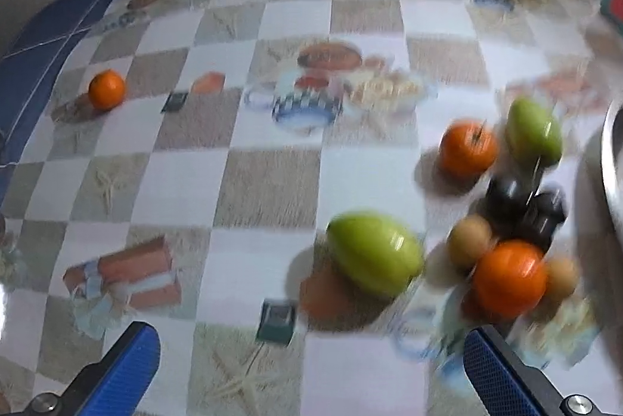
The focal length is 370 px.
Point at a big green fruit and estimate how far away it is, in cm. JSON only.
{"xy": [369, 245], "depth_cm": 17.7}
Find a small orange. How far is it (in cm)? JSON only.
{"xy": [108, 89], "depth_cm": 27.9}
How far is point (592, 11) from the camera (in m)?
0.290
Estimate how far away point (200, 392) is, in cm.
18.7
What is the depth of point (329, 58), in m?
0.282
